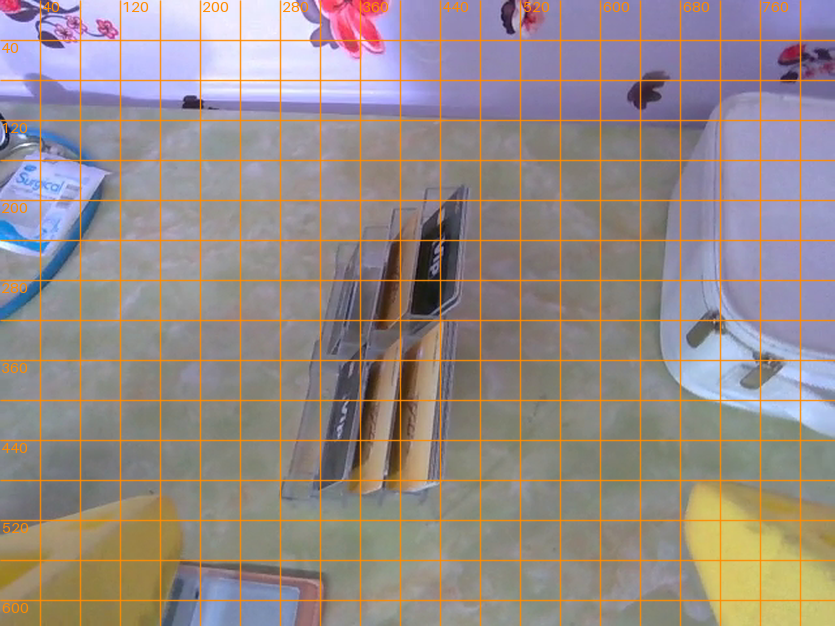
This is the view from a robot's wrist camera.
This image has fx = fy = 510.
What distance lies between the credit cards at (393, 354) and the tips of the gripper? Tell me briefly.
I'd put it at 212 mm.
